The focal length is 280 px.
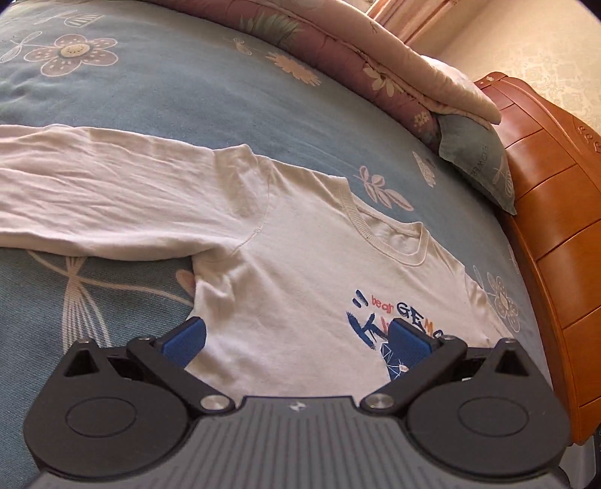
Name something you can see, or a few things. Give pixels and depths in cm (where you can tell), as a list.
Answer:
- white long-sleeve shirt (293, 263): 24.3 cm
- wooden headboard (556, 226)

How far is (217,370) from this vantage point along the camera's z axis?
15.9 cm

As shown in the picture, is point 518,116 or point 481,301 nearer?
point 481,301

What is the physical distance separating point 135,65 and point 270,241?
0.327 m

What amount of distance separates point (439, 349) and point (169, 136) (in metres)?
0.284

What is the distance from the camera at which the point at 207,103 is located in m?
0.305

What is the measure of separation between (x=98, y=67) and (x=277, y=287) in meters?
0.374

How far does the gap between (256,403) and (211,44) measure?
2.004 feet

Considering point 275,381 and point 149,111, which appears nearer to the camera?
point 275,381

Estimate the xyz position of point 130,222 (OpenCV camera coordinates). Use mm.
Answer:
(-122, -23, 178)

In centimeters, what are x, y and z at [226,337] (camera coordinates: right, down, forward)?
(-4.6, 5.5, 17.3)

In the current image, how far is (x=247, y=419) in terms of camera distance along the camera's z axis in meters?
0.054

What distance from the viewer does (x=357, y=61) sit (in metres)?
0.659

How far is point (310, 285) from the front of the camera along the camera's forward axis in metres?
0.240

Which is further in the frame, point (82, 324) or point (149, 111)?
point (149, 111)

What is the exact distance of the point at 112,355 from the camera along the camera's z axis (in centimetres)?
7.7

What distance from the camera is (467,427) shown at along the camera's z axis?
0.143 feet

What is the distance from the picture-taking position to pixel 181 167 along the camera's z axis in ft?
0.756
